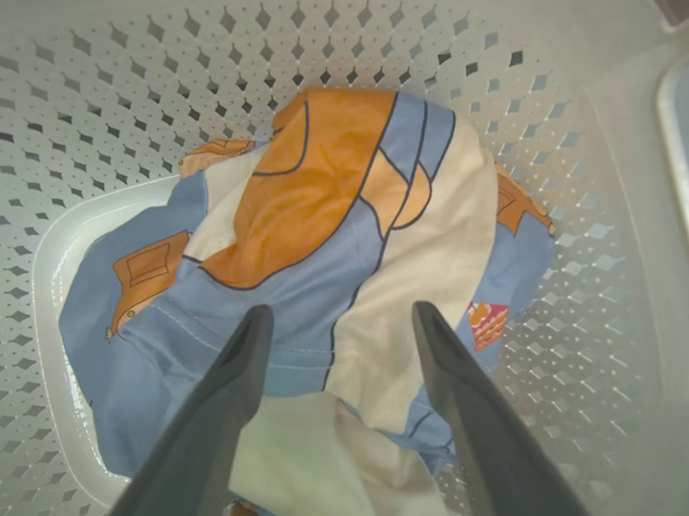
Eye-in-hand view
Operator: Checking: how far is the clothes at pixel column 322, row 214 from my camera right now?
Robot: 124 mm or so.
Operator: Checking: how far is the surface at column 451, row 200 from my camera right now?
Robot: 134 mm or so.
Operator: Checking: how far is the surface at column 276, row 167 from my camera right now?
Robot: 129 mm or so.
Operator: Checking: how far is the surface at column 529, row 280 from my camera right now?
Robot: 134 mm or so.
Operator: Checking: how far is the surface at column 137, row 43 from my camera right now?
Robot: 119 mm or so.
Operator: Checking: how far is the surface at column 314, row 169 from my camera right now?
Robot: 128 mm or so.
